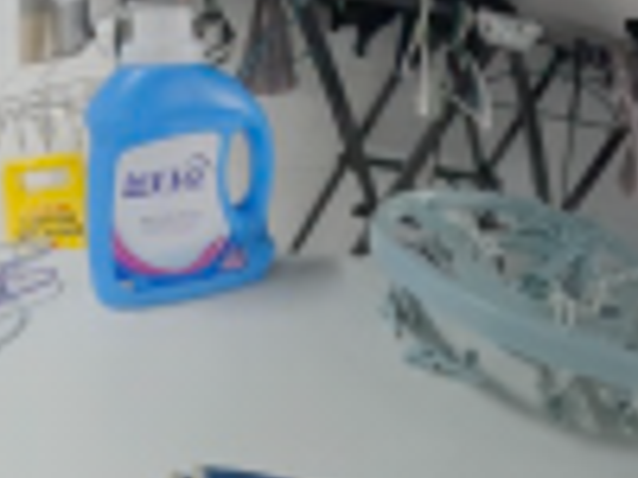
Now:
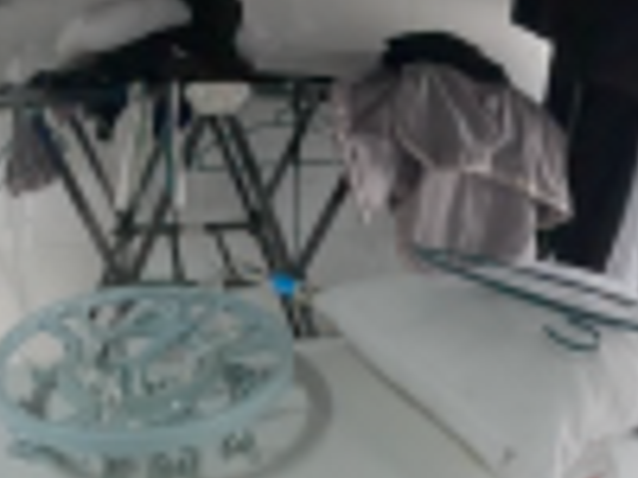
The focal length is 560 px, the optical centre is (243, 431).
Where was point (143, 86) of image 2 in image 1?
[430, 0]
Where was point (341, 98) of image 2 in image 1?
[621, 63]
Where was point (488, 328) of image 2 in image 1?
out of view
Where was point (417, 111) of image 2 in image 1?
out of view
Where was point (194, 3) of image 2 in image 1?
out of view
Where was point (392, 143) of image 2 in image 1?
out of view
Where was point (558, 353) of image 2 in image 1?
out of view
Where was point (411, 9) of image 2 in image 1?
out of view
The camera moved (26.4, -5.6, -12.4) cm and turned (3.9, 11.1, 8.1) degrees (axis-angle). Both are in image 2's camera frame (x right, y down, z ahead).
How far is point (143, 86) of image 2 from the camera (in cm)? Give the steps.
Match in image 1: (430, 0)
Lens distortion: too large to triangulate
Estimated depth ~ 89.4 cm
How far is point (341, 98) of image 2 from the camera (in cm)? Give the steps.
Match in image 1: (621, 63)
Lens distortion: too large to triangulate
Estimated depth ~ 94.2 cm
